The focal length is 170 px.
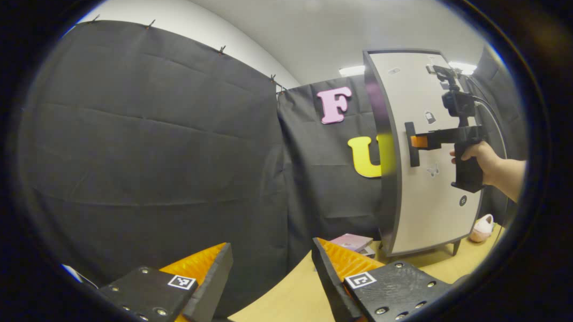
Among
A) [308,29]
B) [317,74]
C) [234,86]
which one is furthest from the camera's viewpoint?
[317,74]

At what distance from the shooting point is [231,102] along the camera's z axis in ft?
3.22

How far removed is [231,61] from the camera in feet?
3.35

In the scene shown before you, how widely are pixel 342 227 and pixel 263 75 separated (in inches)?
62.51

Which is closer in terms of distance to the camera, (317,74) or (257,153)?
(257,153)

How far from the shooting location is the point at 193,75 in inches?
28.44

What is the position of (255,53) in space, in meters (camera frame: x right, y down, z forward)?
(-0.406, -1.774, 2.000)

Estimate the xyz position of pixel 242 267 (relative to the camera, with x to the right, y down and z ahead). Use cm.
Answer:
(-24.1, 73.3, 81.7)

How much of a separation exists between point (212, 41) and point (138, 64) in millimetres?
1254

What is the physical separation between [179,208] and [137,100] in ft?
1.84

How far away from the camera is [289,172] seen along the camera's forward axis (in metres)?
1.32

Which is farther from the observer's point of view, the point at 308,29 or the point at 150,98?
the point at 308,29

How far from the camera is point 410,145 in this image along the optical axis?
448mm

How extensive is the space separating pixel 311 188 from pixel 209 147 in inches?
30.56

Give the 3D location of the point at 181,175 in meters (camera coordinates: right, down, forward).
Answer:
(-0.453, 0.079, 0.642)

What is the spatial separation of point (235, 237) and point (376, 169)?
1034 mm

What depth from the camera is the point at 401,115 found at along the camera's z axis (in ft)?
1.54

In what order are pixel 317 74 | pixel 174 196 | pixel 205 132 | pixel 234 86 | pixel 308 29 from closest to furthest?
pixel 174 196, pixel 205 132, pixel 234 86, pixel 308 29, pixel 317 74

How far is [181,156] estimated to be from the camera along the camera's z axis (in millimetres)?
651

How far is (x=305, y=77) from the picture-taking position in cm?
335.1

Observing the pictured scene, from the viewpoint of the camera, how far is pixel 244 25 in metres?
1.66

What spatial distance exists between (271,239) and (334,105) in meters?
1.29

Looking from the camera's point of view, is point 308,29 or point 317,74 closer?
point 308,29
